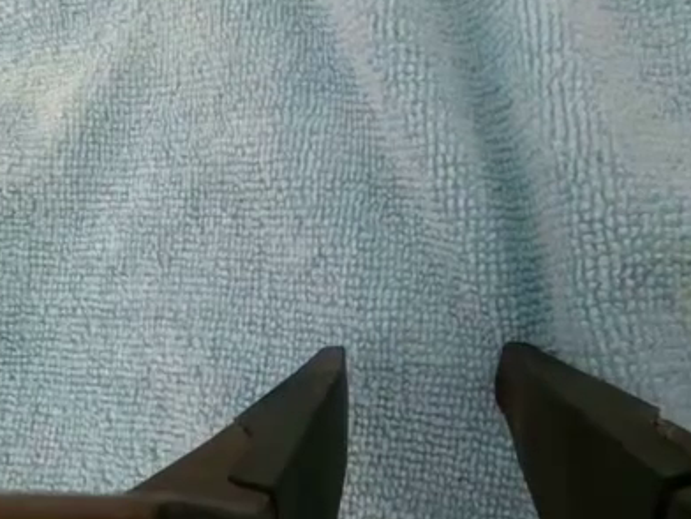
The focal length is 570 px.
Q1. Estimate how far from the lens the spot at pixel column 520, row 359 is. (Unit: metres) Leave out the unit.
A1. 0.098

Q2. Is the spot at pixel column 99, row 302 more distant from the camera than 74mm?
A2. yes

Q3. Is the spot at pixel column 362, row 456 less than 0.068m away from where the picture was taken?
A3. no

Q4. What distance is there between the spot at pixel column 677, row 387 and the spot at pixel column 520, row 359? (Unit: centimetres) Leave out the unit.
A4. 3.2

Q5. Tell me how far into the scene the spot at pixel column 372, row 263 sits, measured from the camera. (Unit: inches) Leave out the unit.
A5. 5.0

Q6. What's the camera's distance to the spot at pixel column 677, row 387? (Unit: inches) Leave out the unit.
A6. 4.0

